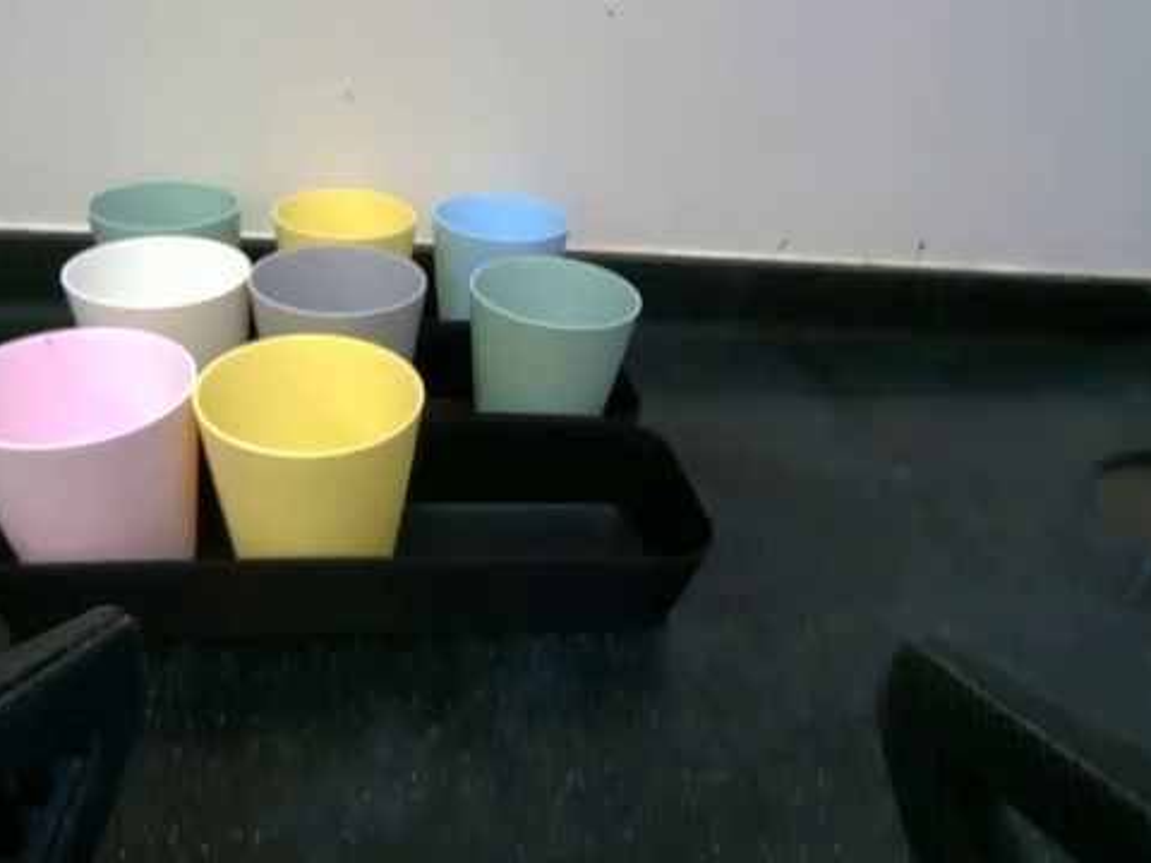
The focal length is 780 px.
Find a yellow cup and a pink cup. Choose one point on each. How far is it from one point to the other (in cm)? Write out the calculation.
Yellow cup: at (310, 399), depth ~ 28.8 cm
Pink cup: at (65, 406), depth ~ 26.8 cm
Gap across the image ~ 8.1 cm
Depth gap = 28.8 - 26.8 = 2.0 cm
Straight-line distance = sqrt(gap across the image**2 + depth gap**2) = sqrt(8.1**2 + 2.0**2) = 8.3 cm
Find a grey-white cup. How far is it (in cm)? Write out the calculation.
Location: (327, 288)
Edges: (250, 282), (421, 308)
Apparent size = sqrt((421 - 250)**2 + (308 - 282)**2) = 173 px
True size ~ 7.5 cm
Distance from the camera = focal length * true size / apparent size = 780 * 7.5 / 173 = 33.8 cm
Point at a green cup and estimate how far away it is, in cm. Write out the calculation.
Location: (581, 300)
Edges: (473, 335), (629, 335)
Apparent size = 629 - 473 = 156 px
True size ~ 6.6 cm
Distance from the camera = focal length * true size / apparent size = 780 * 6.6 / 156 = 33.0 cm
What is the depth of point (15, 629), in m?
0.262
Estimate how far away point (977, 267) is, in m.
0.533
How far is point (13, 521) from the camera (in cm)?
24.0
